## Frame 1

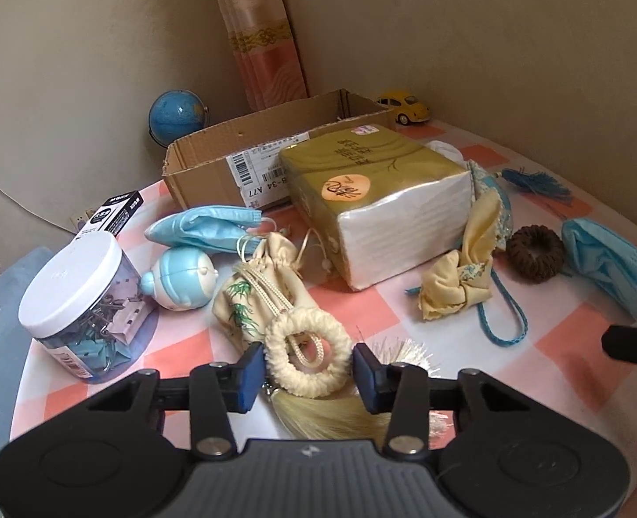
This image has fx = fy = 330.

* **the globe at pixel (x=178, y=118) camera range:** 92.9 cm
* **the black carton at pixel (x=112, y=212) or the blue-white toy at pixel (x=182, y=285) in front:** The blue-white toy
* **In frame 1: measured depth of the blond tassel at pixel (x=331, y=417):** 13.8 cm
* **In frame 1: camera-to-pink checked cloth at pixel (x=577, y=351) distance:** 13.4 cm
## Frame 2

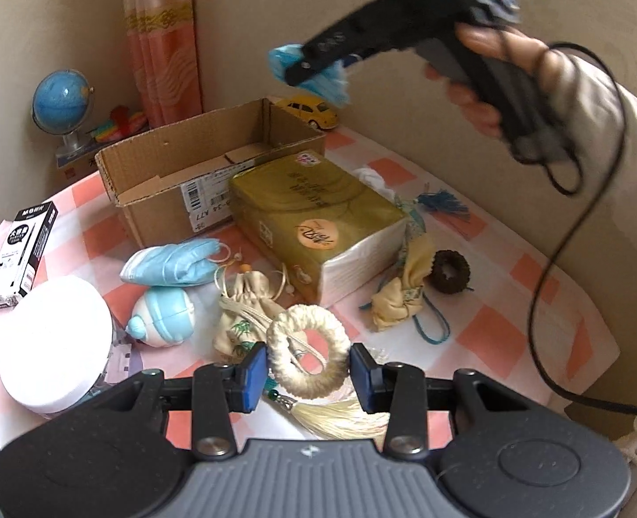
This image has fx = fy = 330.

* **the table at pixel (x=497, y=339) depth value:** 24.9 cm
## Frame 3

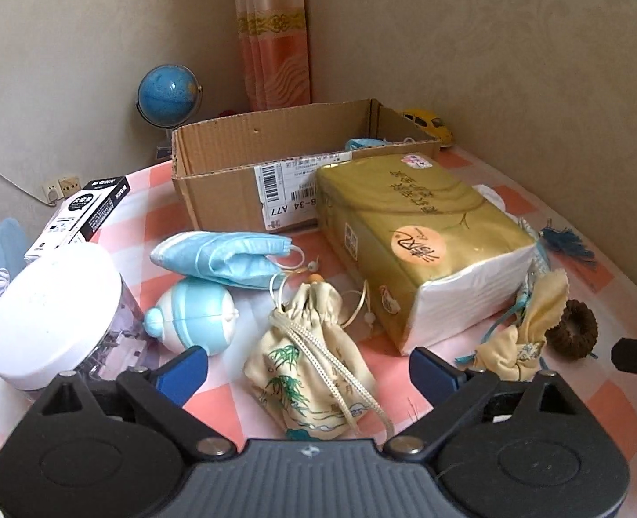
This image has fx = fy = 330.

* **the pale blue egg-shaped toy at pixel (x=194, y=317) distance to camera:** 16.0 cm
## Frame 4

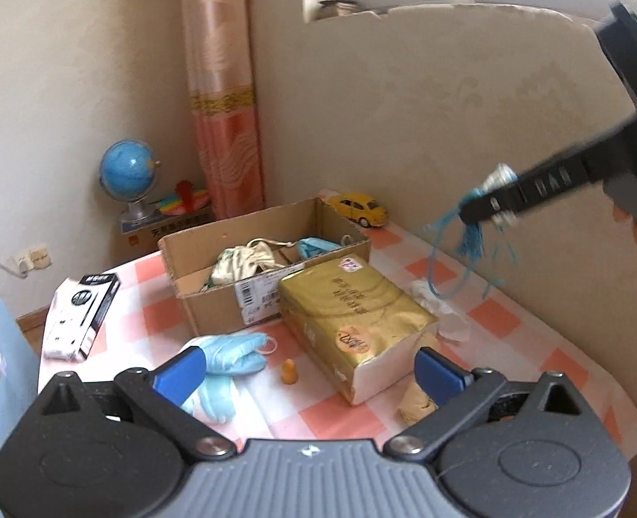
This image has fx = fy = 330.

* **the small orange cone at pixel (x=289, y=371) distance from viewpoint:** 28.3 cm
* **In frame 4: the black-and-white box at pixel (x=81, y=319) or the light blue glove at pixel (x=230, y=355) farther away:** The black-and-white box
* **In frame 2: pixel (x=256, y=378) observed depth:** 11.2 cm
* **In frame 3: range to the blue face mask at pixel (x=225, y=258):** 16.0 cm
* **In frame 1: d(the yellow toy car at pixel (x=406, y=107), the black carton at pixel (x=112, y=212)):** 43.6 cm
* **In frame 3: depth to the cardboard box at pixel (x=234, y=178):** 22.1 cm
